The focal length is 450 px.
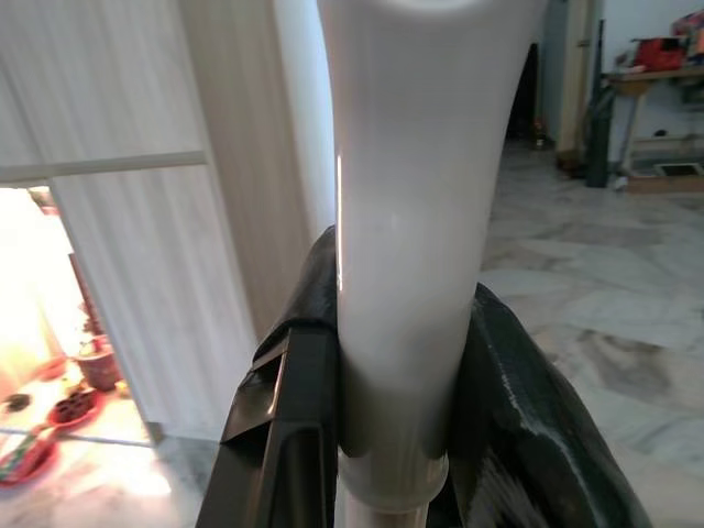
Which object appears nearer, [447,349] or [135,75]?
[447,349]

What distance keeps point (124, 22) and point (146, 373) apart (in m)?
0.791

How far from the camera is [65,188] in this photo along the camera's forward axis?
3.029 ft

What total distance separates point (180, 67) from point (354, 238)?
827 mm

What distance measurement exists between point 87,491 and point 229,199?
0.873 metres

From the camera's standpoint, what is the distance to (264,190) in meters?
1.038

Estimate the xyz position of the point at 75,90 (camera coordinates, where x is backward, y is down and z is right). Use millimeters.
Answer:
(-825, -320, -520)

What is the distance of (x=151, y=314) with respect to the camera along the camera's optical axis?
1029mm

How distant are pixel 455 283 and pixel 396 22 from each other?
0.035 m

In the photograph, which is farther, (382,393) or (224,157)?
(224,157)

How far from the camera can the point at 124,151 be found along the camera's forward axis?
0.855 m

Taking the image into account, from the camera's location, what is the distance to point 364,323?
0.065 meters

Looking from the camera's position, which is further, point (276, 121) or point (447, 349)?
point (276, 121)

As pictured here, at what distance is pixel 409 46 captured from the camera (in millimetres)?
60

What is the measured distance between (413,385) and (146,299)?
106.3 cm

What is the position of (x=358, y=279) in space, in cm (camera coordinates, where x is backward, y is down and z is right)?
(-6.3, 0.2, 0.0)

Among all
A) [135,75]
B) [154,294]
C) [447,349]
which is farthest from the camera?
[154,294]

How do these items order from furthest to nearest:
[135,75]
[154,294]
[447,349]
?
[154,294] → [135,75] → [447,349]

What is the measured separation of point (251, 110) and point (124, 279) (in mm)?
470

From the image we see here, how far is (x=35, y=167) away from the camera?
914 mm

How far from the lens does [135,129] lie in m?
0.830

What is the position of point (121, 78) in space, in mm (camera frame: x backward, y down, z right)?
(-794, -330, -419)

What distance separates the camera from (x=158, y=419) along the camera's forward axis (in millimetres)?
1202
